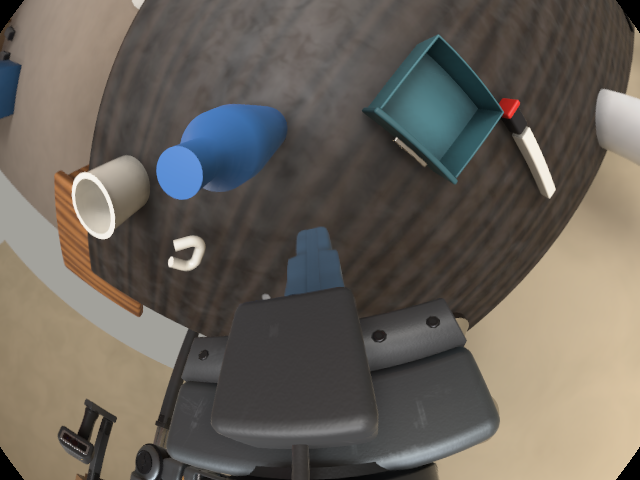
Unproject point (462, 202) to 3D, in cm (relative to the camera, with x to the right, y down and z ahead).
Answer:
(24.8, -6.5, 34.3)

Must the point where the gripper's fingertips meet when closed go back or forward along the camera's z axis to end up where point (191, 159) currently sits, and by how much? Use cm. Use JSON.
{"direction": "back", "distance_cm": 7.3}

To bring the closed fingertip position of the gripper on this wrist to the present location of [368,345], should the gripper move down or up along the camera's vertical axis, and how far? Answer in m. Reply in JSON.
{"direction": "down", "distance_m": 0.027}

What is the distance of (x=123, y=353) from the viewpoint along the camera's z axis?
186.2cm

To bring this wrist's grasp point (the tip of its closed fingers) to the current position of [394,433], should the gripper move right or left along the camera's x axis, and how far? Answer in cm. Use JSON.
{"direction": "right", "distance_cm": 2.0}

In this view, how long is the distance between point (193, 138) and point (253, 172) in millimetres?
48

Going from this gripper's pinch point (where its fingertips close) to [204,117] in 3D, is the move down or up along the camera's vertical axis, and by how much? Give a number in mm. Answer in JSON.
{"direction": "up", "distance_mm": 78}

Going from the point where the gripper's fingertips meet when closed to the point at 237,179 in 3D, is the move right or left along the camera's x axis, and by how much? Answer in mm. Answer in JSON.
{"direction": "left", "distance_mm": 50}

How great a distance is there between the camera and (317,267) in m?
0.115

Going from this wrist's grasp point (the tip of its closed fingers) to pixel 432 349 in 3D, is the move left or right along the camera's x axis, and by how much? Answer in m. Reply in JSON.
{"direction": "right", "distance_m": 0.035}

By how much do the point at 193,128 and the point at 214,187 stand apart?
0.134ft

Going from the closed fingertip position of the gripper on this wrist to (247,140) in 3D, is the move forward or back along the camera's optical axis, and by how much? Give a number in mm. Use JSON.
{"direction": "back", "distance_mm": 34}

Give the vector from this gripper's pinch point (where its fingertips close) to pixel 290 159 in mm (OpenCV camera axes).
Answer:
(-38, -114, 141)

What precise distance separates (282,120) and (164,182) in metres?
0.189

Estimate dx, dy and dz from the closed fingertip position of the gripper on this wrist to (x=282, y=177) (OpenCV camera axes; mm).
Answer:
(-50, -92, 154)

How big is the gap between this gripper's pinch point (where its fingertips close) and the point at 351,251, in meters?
0.235

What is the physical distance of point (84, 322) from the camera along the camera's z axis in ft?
5.552

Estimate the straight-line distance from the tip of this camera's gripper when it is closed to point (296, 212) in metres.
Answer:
0.193

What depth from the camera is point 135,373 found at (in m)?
1.801

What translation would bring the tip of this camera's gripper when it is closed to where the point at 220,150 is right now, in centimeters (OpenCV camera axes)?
(-5.1, -5.2, -4.9)
